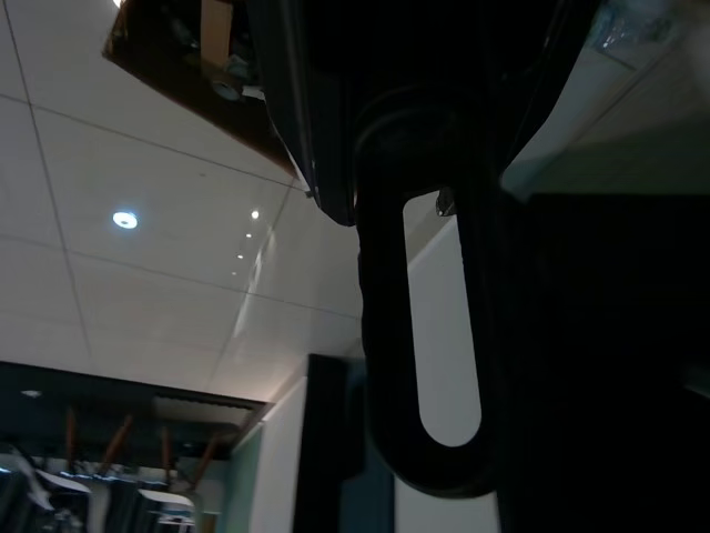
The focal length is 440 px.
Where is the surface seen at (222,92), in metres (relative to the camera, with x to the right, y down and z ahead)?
(-0.195, -0.270, 0.644)

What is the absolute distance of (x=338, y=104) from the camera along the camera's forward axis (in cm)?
6.5

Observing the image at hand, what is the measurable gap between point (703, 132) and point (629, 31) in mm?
294

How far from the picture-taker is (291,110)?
2.63 inches

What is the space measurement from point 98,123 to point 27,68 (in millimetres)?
140

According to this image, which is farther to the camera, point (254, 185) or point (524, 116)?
point (254, 185)

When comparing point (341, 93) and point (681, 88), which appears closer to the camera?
point (341, 93)

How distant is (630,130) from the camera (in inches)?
35.05

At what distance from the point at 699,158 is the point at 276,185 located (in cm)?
91.8

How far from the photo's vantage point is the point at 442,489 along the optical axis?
6.1cm

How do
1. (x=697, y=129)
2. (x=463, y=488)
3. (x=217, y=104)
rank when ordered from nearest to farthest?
(x=463, y=488) < (x=217, y=104) < (x=697, y=129)

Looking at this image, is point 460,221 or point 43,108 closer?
point 460,221

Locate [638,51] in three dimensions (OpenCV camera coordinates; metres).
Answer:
(0.509, -0.401, 0.774)

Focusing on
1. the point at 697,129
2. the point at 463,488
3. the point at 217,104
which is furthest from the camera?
the point at 697,129

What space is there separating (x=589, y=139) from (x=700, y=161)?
24.4cm

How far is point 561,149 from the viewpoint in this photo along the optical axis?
37.06 inches

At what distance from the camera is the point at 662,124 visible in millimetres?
872

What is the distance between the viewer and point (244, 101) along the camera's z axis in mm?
670

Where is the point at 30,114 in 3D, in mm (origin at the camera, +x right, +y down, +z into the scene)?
(-660, -327, 883)

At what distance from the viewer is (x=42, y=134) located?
0.917 meters

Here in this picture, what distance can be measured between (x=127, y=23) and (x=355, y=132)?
0.629 m

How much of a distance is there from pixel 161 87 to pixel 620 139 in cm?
88.0

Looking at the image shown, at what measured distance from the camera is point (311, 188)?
0.266 feet
